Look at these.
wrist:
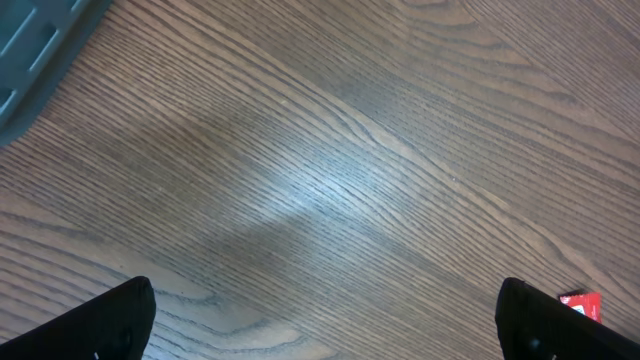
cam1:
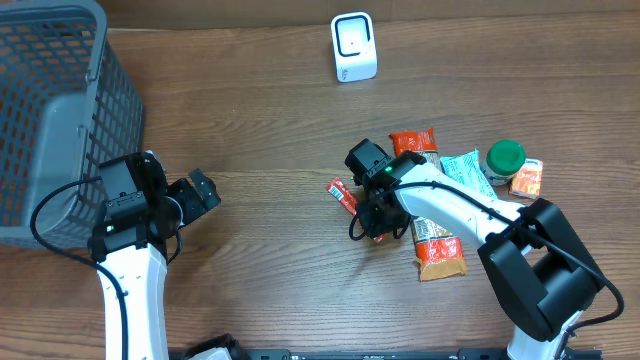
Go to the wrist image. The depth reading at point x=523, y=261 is two hundred seventy-one millimetres.
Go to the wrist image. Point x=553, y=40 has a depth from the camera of two hundred eighty-five millimetres.
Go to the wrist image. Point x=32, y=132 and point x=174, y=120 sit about eighty-one millimetres from each other.
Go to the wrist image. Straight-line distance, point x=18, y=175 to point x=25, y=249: forty-five millimetres.
